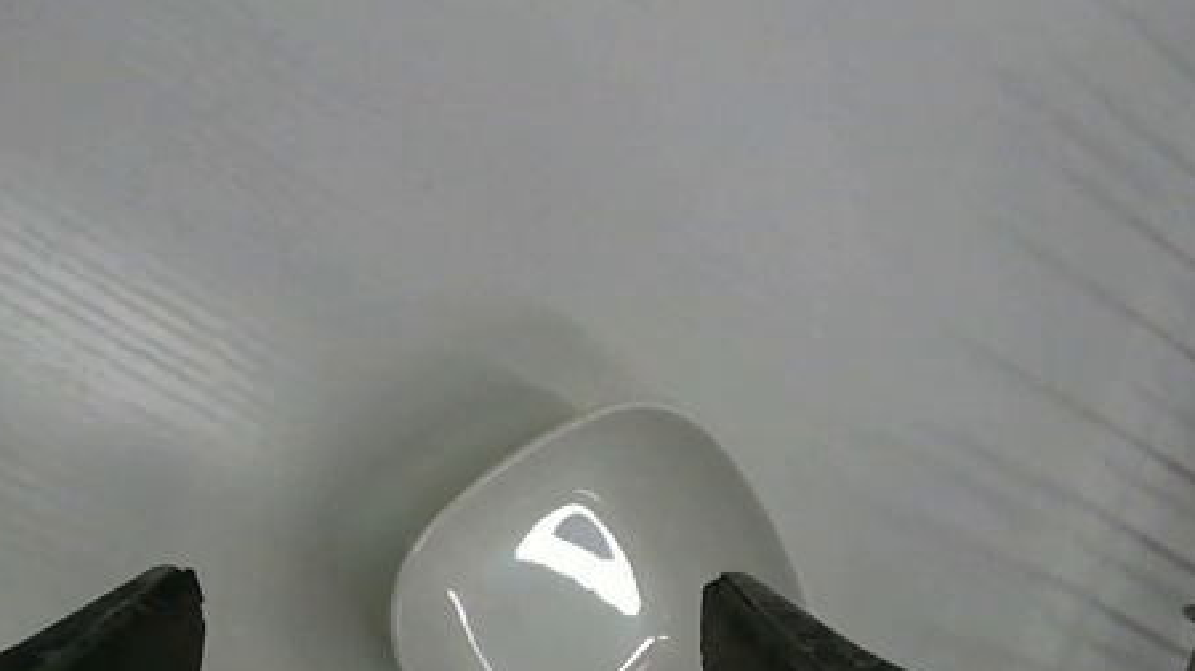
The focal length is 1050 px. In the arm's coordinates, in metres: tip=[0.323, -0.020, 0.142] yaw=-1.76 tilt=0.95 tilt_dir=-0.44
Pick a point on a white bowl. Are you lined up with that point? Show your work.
White bowl: at (549, 592)
Where the gripper would land if it went straight down: (312, 554)
Gap right in the picture ≈ 0.064 m
Gap up in the picture ≈ -0.012 m
Picture right, in the arm's axes = (cos(yaw), sin(yaw)) = (cos(-1.76), sin(-1.76)) = (-0.188, -0.982)
Picture up, in the arm's axes = (-sin(yaw), cos(yaw)) = (0.982, -0.188)
Move = gap right * picture right + gap up * picture up = 0.064 * (-0.188, -0.982) + (-0.012) * (0.982, -0.188) = (-0.024, -0.061) m
Goal = tip + move = (0.323, -0.020) + (-0.024, -0.061) = (0.299, -0.081) m
Distance to move = sqrt((-0.024)^2 + (-0.061)^2) = 0.066 m
Lined up (within 0.02 m)? 0.066 >= 0.02, so no
